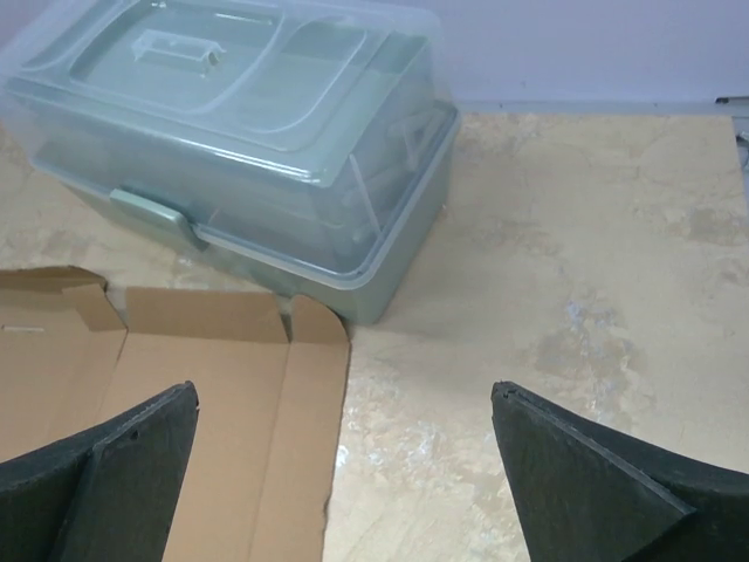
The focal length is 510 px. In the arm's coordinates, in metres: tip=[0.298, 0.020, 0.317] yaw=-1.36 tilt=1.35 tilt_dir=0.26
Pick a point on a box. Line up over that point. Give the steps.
Box: pixel (244, 122)
Going straight down, the gripper lands at: (428, 510)
Error right in the image ~ -0.094 m
Error up in the image ~ 0.227 m
Image right, in the arm's axes = (cos(yaw), sin(yaw)) = (cos(-1.36), sin(-1.36)) = (0.209, -0.978)
Image up, in the arm's axes = (-sin(yaw), cos(yaw)) = (0.978, 0.209)
Move = error right * image right + error up * image up = -0.094 * (0.209, -0.978) + 0.227 * (0.978, 0.209) = (0.202, 0.139) m
Goal = tip + move = (0.298, 0.020) + (0.202, 0.139) = (0.500, 0.159) m
Length of the move = sqrt(0.202**2 + 0.139**2) = 0.245 m
Lined up before the move (within 0.02 m)? 0.245 >= 0.02, so no
